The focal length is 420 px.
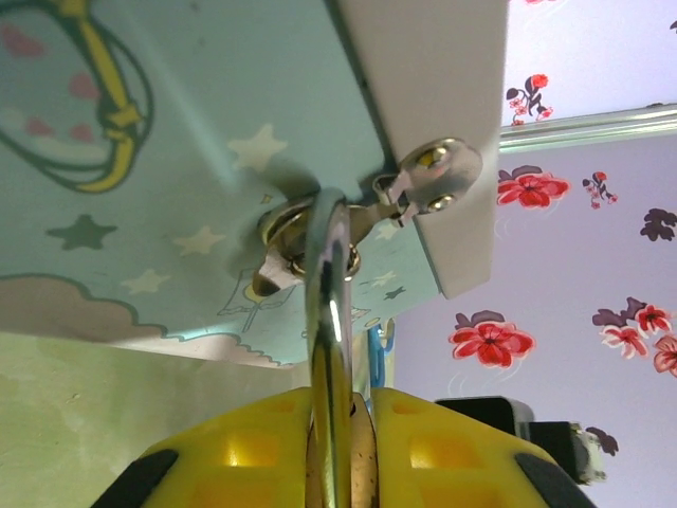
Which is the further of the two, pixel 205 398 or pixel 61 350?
pixel 205 398

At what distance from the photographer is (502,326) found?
25.13 inches

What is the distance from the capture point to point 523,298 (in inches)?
25.45

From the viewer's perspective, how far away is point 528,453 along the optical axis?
0.211 feet

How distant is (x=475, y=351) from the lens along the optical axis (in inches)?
24.98

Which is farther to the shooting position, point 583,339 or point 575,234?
point 575,234

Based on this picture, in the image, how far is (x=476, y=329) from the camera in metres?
0.647

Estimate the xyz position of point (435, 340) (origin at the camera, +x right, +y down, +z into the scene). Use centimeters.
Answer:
(15.4, 13.7, 65.9)

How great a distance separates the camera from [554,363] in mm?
596

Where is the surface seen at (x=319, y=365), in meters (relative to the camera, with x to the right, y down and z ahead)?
(-0.003, 0.016, 0.061)

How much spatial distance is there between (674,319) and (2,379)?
0.728 meters

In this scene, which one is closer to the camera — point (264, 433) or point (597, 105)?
point (264, 433)

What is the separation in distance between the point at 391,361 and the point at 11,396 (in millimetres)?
516

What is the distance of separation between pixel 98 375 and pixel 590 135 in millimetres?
807

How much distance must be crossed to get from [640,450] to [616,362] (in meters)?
0.110

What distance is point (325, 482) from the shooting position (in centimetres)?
6.3

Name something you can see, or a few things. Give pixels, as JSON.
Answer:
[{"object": "pale blue tin", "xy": [160, 127]}, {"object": "silvery shackle", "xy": [329, 307]}]

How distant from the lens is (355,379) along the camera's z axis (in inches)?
15.90
